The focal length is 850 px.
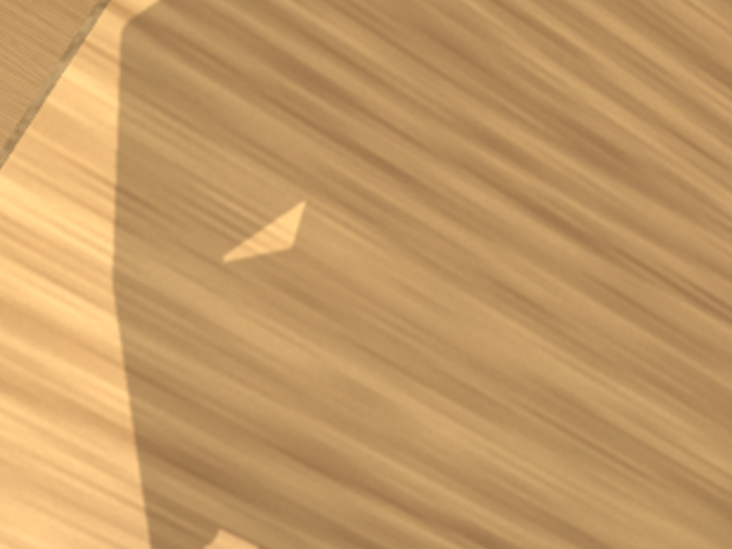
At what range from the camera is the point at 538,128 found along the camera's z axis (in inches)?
4.85

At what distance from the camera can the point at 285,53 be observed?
0.398 ft

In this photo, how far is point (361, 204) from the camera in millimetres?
121

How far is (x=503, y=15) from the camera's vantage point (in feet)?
0.41

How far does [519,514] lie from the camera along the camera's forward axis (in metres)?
0.12

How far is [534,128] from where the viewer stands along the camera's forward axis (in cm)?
12.3

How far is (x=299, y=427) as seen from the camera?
11.8cm
